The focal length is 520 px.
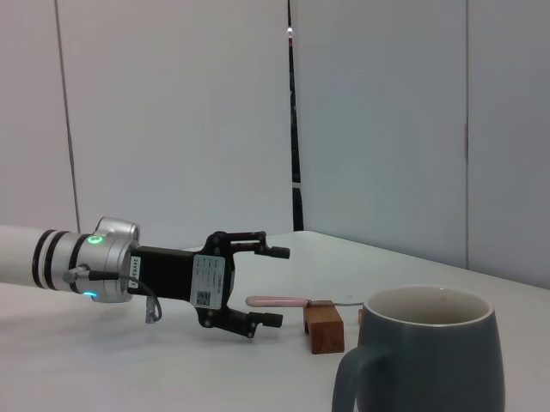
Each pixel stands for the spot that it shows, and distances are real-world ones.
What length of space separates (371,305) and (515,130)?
40.4cm

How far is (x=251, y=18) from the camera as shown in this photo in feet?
3.194

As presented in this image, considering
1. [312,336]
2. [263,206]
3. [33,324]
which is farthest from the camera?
[263,206]

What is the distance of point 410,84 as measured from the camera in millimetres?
785

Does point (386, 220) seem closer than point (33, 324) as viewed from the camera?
No

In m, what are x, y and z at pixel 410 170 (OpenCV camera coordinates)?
(0.202, -0.057, 0.812)

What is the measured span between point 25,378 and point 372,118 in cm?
63.4

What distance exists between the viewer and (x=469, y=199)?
2.363ft

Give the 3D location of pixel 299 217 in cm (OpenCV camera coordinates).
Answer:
(4.0, 2.2, 111.7)

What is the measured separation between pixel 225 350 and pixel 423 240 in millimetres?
427

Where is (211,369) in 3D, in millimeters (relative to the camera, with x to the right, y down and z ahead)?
(-60, 142, 455)

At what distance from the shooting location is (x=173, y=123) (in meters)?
0.922

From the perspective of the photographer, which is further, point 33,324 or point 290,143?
point 290,143

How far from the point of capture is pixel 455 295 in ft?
1.164

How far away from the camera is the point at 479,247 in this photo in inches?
28.33

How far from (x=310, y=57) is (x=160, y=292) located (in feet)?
2.139

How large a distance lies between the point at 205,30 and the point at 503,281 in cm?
63.9

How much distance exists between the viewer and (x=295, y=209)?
1.110m

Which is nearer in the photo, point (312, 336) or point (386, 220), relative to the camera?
point (312, 336)

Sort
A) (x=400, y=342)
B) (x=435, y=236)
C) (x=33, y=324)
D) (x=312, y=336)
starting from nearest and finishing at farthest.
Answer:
(x=400, y=342) → (x=312, y=336) → (x=33, y=324) → (x=435, y=236)

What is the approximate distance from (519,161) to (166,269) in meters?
0.445

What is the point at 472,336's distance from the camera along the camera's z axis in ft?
0.973

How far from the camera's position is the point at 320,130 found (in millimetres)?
1010
